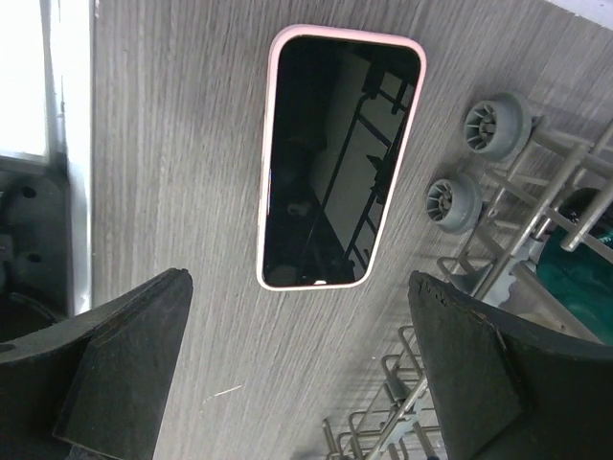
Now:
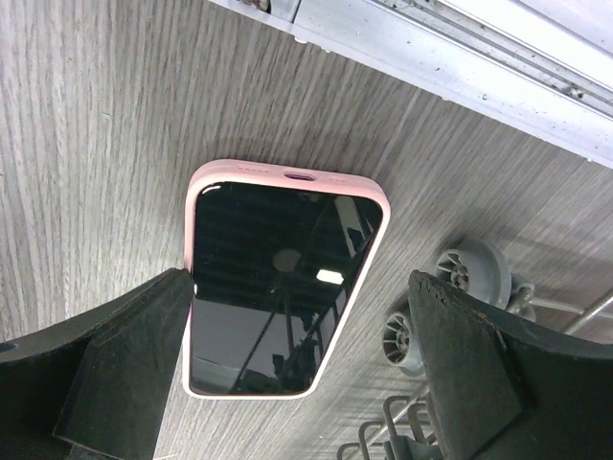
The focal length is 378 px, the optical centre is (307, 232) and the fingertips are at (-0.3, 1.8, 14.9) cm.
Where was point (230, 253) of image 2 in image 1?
[302, 108]
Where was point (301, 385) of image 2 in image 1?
[360, 270]
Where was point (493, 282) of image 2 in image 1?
[517, 122]
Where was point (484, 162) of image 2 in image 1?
[493, 21]
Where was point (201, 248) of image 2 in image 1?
[280, 103]
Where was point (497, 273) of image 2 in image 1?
[520, 115]
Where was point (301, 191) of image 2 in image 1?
[352, 41]
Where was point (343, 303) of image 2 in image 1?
[387, 182]
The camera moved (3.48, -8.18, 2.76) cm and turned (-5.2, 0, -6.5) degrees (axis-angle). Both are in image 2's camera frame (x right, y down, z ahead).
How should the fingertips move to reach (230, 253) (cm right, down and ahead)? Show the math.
Same point in image 1: (302, 108)
Lens distortion: small
With the camera's turn undone = (302, 108) rotated by (5.2, 0, 6.5) degrees = (318, 69)
Shift in y = 69 − 253 = -184 px
Pixels from centre = 69 − 232 = -163 px
Depth = (focal length × move down − pixels from centre × move ahead) ÷ shift = (378 × (-8.18) − (-163) × 2.76) ÷ (-184) = (-3092.04 − (-449.88)) ÷ (-184) = -2642.16 ÷ (-184) = 14.4 cm
Right of the camera = (x − centre x) × depth ÷ focal length = (230 − 307) × 14.4 ÷ 378 = -2.9 cm
Down from the camera = (y − centre y) × depth ÷ focal length = (253 − 232) × 14.4 ÷ 378 = 0.8 cm
From the fingertips = (right, down, depth) − fingertips = (-2.9, 0.8, 14.4) − (-0.3, 1.8, 14.9) = (-2.6, -1.0, -0.5) cm
Is that point where the fingertips would close? maybe
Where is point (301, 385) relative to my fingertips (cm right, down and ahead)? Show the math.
Same point in image 1: (360, 270)
Lens distortion: small
With the camera's turn undone = (360, 270) rotated by (5.2, 0, 6.5) degrees = (357, 241)
Shift in y = 241 − 385 = -144 px
Pixels from centre = 241 − 232 = 9 px
Depth = (focal length × move down − pixels from centre × move ahead) ÷ shift = (378 × (-8.18) − 9 × 2.76) ÷ (-144) = (-3092.04 − 24.84) ÷ (-144) = -3116.88 ÷ (-144) = 21.6 cm
Right of the camera = (x − centre x) × depth ÷ focal length = (301 − 307) × 21.6 ÷ 378 = -0.3 cm
Down from the camera = (y − centre y) × depth ÷ focal length = (385 − 232) × 21.6 ÷ 378 = 8.7 cm
From the fingertips = (right, down, depth) − fingertips = (-0.3, 8.7, 21.6) − (-0.3, 1.8, 14.9) = (0.0, 6.9, 6.7) cm
Is that point where the fingertips would close? no
